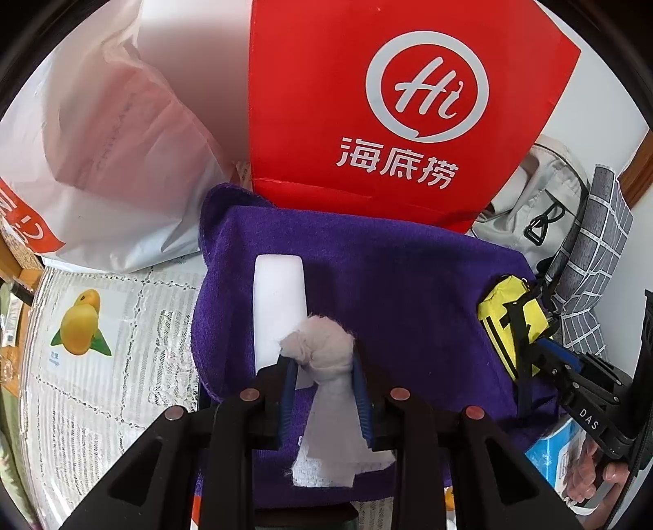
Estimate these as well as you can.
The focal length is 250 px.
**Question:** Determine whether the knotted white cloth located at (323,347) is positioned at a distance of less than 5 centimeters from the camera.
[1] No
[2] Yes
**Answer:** 1

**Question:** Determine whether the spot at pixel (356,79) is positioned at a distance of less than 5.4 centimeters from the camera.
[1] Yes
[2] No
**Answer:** 2

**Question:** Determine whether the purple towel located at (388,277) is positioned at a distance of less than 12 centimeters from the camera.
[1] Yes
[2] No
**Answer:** 2

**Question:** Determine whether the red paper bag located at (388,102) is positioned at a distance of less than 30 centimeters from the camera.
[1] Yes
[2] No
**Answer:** 1

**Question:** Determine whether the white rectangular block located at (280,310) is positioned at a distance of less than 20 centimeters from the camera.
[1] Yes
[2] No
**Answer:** 1

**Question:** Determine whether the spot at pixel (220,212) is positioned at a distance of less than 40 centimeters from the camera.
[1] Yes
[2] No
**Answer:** 1

